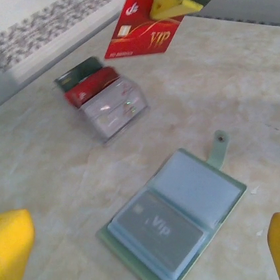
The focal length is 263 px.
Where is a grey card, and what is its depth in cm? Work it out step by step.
Position in the image: (156, 227)
Opposite edges: (123, 208), (190, 260)
Apparent size = sqrt((190 - 123)^2 + (260 - 208)^2) = 85 px
Actual size: about 9.4 cm
Distance = focal length * actual size / apparent size = 263 * 9.4 / 85 = 29.1 cm
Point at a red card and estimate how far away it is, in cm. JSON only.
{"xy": [143, 34], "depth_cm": 22.1}
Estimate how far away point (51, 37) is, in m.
0.615
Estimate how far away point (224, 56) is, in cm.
53.3
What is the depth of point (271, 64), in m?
0.495
